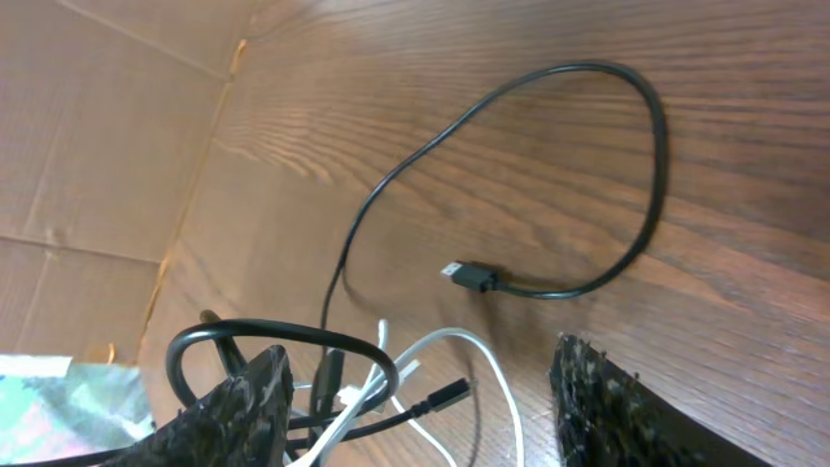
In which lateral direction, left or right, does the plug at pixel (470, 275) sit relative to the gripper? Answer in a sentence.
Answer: The lateral correction needed for the plug at pixel (470, 275) is to the right.
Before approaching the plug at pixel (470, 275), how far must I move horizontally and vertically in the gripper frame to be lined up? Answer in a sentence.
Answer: To center the plug at pixel (470, 275) on the tool axis, the gripper moves 3.5 cm right and 6.2 cm down.
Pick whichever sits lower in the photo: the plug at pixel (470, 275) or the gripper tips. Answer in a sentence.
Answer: The gripper tips are lower in the photo.
